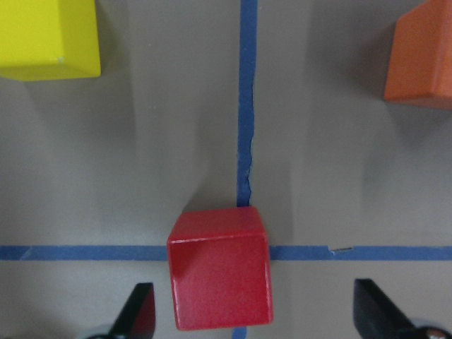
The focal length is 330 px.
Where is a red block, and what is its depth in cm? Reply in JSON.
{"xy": [219, 256], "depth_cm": 16.1}
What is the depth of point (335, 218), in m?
0.208
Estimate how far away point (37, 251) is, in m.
0.210
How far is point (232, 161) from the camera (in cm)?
20.3
